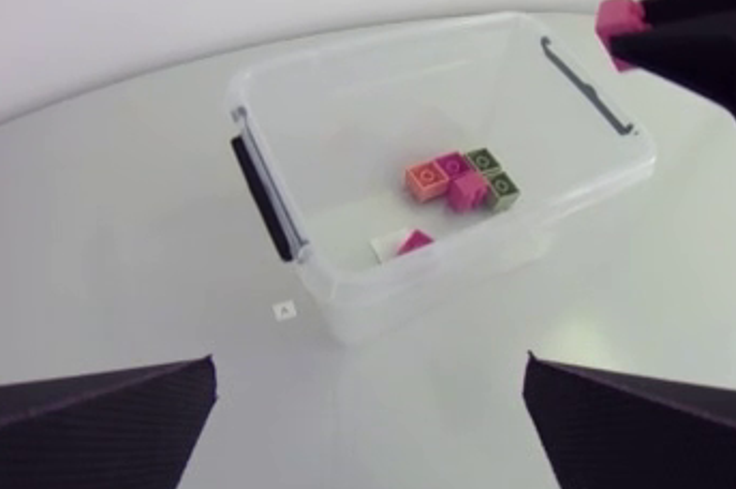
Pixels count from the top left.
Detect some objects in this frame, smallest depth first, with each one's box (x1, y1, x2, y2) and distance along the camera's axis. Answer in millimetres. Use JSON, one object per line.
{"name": "clear plastic storage box", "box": [230, 13, 654, 343], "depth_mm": 405}
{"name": "orange cube", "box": [406, 161, 451, 202], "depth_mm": 480}
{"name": "dark green cube", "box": [485, 169, 519, 212], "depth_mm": 482}

